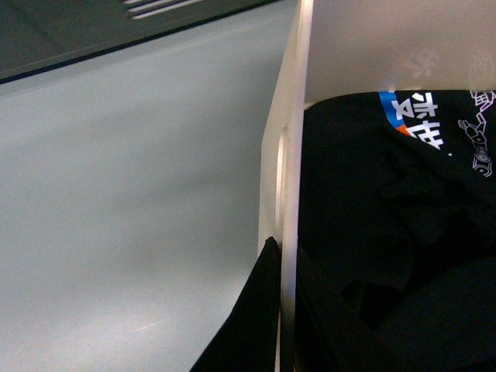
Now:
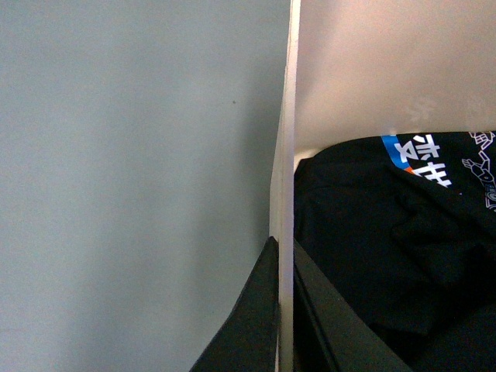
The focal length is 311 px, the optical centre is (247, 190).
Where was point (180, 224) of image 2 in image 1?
[210, 102]
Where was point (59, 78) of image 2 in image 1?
out of view
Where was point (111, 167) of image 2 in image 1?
[155, 51]
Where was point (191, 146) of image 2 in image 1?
[223, 40]
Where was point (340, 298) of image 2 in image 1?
on the gripper
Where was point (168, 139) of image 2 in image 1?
[205, 33]
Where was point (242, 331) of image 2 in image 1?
on the gripper
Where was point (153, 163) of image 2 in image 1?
[191, 52]
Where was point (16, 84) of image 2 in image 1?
out of view
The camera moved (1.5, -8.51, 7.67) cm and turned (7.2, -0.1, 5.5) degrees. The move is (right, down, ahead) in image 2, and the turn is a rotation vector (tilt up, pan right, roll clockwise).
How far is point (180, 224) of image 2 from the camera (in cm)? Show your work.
Same point in image 1: (210, 102)
Lens distortion: small
Without the rotation = (210, 102) rotated by (-7.2, 0.1, -5.5) degrees = (205, 147)
Disparity in y = 147 - 224 = -77 px
Pixels from centre = 147 - 190 = -43 px
Depth = (focal length * move down - pixels from centre * move ahead) / disparity = (311 * (-8.51) - (-43) * 7.67) / (-77) = (-2646.61 - (-329.81)) / (-77) = -2316.8 / (-77) = 30.1 cm
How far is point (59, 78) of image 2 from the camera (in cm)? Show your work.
Same point in image 1: out of view, so can't triangulate
Depth by eye ~ 33.4 cm
